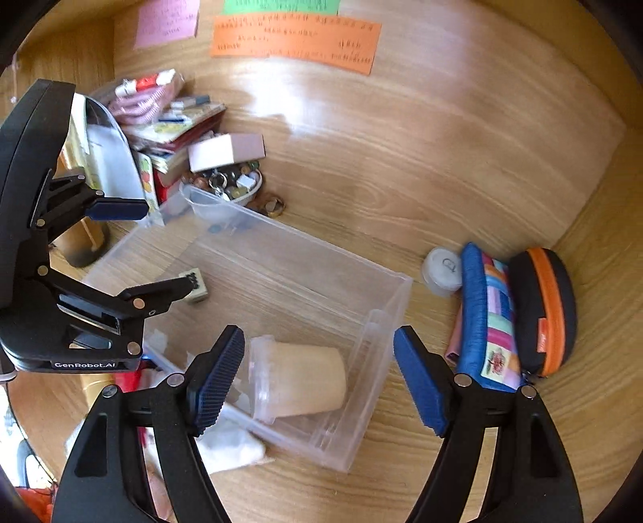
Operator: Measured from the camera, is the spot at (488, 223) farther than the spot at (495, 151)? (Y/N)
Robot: Y.
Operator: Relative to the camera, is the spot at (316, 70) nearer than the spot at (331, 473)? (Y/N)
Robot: N.
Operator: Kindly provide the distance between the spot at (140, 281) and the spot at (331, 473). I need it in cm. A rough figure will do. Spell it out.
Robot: Twenty-nine centimetres.
